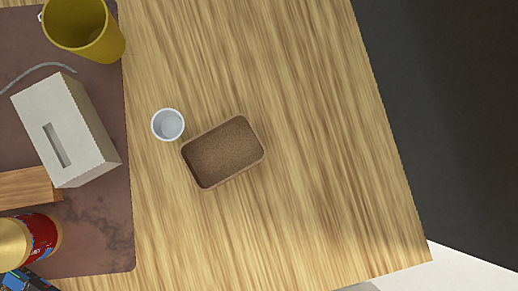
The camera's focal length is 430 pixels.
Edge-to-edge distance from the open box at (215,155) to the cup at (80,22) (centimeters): 16.4
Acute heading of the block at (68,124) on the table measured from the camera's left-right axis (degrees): 62
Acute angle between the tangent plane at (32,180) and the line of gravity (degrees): 90
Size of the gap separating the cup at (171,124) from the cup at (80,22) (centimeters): 10.5
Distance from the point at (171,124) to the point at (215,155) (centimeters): 8.1
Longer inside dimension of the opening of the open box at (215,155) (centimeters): 10.3
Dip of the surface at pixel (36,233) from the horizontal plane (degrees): 90
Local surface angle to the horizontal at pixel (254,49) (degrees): 0
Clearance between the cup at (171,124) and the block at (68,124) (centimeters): 6.6
